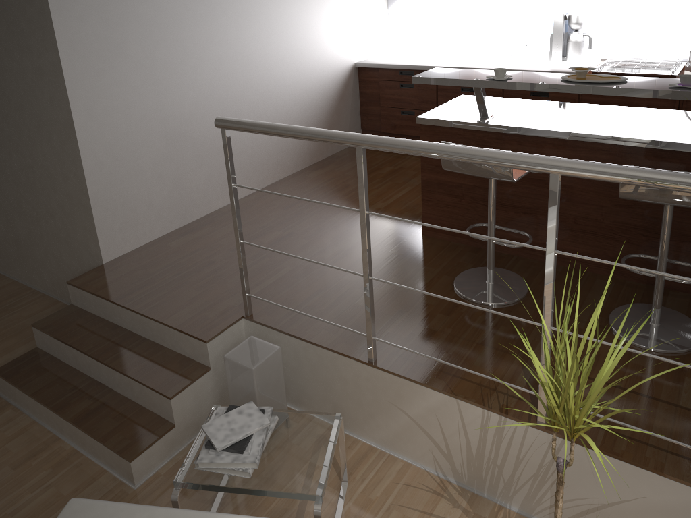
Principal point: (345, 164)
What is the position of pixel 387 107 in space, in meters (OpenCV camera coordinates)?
(0.40, -0.55, 5.71)

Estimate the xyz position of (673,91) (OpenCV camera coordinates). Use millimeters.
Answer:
(1452, -324, 2614)

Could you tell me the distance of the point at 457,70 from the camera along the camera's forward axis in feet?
11.3

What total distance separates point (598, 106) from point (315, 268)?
1.96 m

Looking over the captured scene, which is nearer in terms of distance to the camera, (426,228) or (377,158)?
(426,228)

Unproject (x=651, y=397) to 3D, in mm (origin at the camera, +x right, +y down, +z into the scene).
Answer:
(1200, 915, 2318)

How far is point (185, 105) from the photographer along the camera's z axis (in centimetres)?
409

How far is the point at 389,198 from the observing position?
4.47 m

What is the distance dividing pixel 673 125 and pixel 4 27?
3844mm

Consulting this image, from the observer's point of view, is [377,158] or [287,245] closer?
[287,245]

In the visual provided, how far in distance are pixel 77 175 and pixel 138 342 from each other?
1.11 meters

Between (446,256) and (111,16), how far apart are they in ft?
8.09

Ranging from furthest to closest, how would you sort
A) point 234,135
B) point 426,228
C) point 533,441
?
point 234,135 > point 426,228 > point 533,441

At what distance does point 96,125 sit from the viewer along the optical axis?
11.6ft

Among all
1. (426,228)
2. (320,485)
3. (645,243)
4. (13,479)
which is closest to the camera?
(320,485)

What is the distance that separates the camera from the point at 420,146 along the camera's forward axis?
84.7 inches

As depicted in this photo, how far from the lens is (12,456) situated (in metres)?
2.83

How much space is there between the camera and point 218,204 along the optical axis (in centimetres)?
447

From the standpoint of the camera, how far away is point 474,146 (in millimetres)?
3433

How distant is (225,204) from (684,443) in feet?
10.8

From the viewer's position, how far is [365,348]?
2726mm

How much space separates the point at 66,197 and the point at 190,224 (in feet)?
2.79
